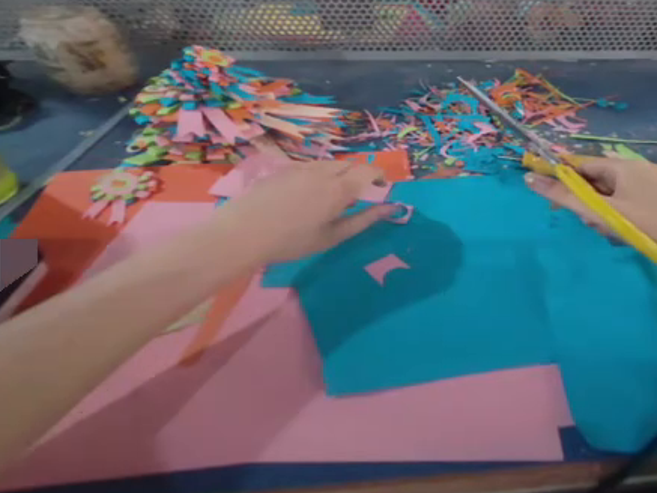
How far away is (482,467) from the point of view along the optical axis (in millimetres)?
259

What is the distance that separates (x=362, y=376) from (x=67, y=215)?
0.293 metres

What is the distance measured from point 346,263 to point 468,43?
1.660ft

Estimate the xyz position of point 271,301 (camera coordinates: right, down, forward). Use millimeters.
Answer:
(-32, 42, 346)

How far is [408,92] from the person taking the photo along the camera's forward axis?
523mm

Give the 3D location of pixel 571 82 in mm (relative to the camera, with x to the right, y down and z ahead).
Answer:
(301, -262, 503)

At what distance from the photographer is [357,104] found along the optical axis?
516mm

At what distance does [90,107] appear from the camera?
59.1 centimetres

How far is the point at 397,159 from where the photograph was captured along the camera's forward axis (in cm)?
43.2

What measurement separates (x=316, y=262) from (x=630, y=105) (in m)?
0.425

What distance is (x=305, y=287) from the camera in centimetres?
34.7

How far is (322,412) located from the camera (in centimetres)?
29.2

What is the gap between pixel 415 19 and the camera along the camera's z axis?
0.660m

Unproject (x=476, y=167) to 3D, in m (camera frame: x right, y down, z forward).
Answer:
(0.132, -0.091, 0.411)

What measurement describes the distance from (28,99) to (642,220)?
646mm

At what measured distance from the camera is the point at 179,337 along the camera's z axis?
13.52 inches
